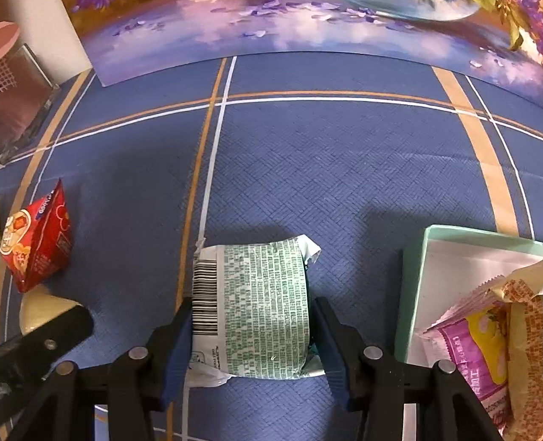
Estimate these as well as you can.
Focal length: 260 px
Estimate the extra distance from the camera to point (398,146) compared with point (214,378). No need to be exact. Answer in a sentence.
Point (398,146) is farther by 55 mm.
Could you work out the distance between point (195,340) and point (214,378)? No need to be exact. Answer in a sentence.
It comes to 22 mm.
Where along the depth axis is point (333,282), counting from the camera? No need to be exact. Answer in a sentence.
It's roughly 127 mm from the lens.
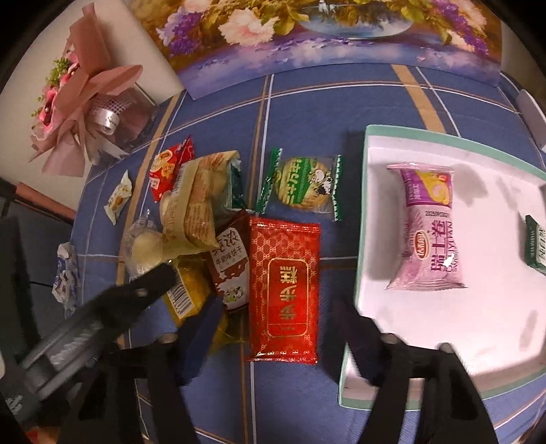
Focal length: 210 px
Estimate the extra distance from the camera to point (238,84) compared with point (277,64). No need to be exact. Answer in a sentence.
Point (238,84) is farther by 38 mm.
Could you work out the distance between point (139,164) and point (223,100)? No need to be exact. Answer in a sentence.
It comes to 196 mm.
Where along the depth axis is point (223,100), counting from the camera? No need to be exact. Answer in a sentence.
It's roughly 279 mm from the lens.
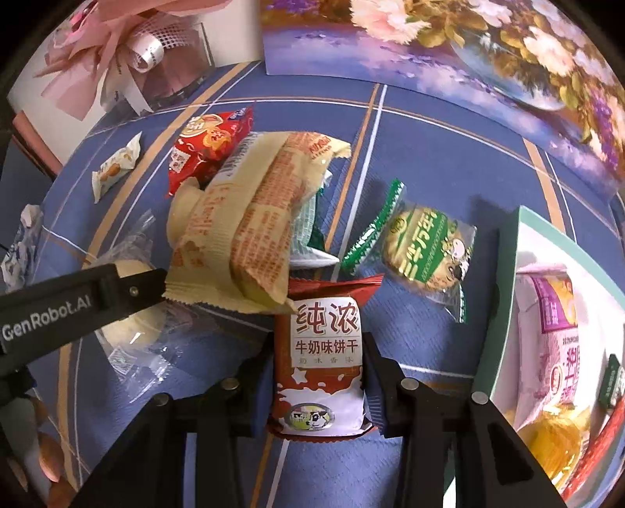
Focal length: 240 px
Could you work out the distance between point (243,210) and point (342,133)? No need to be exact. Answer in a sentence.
It comes to 149 mm.
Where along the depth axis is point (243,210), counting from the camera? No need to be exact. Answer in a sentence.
It's roughly 81 mm from the lens.
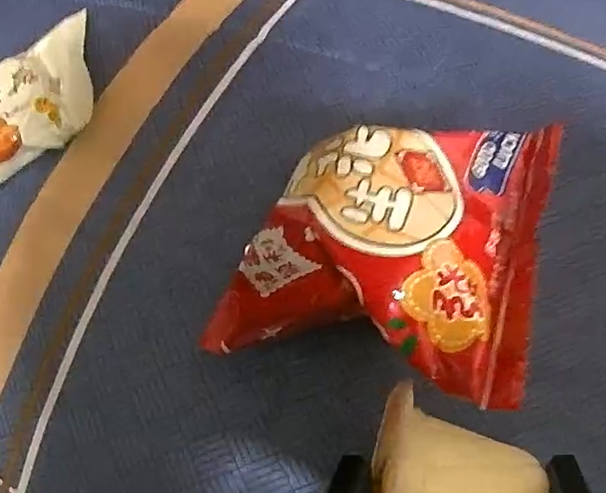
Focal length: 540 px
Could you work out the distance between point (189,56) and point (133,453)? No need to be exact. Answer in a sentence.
It comes to 141 mm.
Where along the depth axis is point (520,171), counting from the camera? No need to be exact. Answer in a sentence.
It's roughly 118 mm from the lens.
